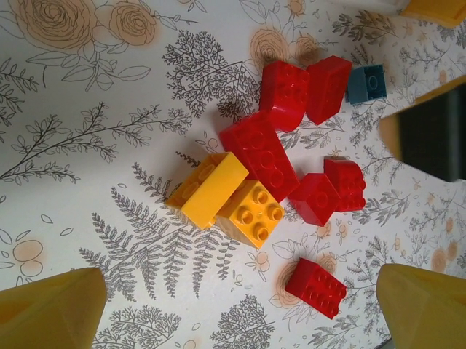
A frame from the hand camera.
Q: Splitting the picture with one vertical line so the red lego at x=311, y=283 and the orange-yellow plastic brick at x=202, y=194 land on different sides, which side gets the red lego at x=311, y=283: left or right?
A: Right
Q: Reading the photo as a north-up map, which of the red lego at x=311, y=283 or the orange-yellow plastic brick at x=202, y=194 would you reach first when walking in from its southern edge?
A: The red lego
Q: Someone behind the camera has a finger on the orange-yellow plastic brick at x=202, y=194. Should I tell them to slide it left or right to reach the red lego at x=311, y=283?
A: Right
